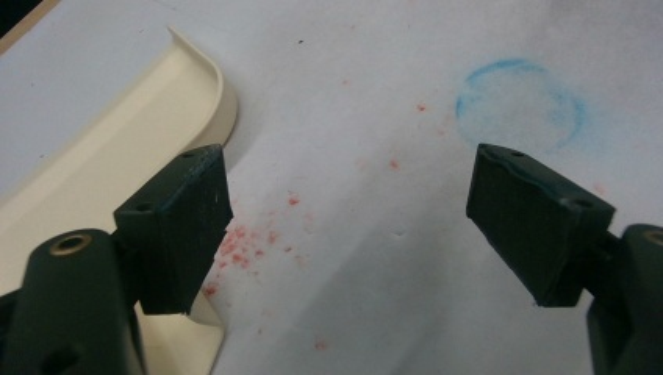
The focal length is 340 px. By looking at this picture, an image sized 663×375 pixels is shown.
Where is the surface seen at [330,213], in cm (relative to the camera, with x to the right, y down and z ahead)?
(0.0, 1.1, 14.1)

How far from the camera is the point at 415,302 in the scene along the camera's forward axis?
0.386 feet

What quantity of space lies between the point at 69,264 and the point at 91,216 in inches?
5.47

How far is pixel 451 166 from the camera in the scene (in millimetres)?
134

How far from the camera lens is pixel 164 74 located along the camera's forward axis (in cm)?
21.1

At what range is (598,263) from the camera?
0.067 m

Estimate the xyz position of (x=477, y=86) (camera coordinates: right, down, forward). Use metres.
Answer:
(0.062, -0.043, 0.145)

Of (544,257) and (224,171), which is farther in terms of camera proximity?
(224,171)

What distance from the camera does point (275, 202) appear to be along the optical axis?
151 mm

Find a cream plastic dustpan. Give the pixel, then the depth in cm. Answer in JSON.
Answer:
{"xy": [118, 149], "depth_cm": 19.7}

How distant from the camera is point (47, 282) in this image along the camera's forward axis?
0.201 ft

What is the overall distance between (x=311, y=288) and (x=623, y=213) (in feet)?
0.358

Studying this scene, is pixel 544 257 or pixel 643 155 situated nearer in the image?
pixel 544 257

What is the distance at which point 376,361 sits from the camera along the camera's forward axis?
0.373 feet

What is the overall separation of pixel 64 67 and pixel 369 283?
28.7 cm

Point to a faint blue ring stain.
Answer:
(521, 102)

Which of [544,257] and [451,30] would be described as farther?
[451,30]

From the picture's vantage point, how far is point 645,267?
0.194 feet

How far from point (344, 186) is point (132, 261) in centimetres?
8.7
